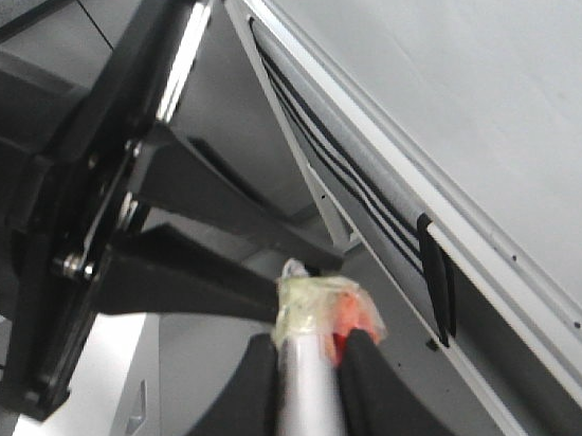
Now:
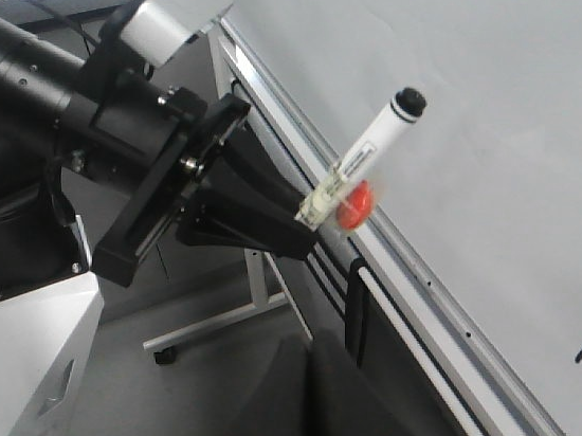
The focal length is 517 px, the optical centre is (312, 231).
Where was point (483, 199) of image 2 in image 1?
[572, 163]
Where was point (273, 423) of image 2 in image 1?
on the gripper
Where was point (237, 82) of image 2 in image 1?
[253, 19]
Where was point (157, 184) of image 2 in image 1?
moved
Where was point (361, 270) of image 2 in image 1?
[430, 228]
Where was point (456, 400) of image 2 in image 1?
[573, 380]
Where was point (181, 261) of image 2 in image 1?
hidden
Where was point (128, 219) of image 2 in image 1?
moved
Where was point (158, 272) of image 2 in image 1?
hidden
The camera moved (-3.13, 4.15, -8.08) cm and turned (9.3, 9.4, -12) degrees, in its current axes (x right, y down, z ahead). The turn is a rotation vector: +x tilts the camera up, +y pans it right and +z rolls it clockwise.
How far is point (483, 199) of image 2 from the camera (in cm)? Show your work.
Same point in image 1: (572, 163)
Lens distortion: small
With the camera's turn undone = (572, 163) rotated by (-9.3, -9.4, 12) degrees = (473, 292)
Shift in y = 292 - 199 = 93 px
Pixels from centre = 292 - 231 = 61 px
Depth = (focal length * move down - pixels from centre * move ahead) / shift = (517 * 4.15 - 61 * (-8.08)) / 93 = (2145.55 - (-492.88)) / 93 = 2638.43 / 93 = 28.4 cm
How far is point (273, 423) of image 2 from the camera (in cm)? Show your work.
Same point in image 1: it moves with the camera, so can't triangulate
Estimated depth ~ 7.7 cm
